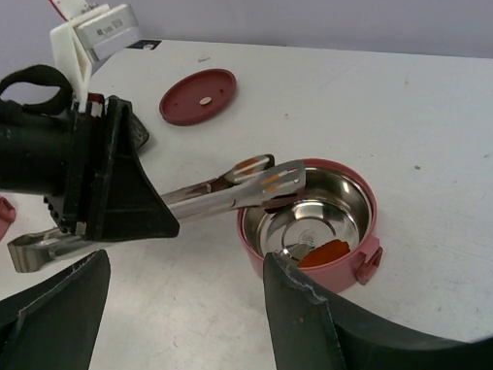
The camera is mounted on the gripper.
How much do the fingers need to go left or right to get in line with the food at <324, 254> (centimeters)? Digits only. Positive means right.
14.0
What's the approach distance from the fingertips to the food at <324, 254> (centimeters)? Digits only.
15.1
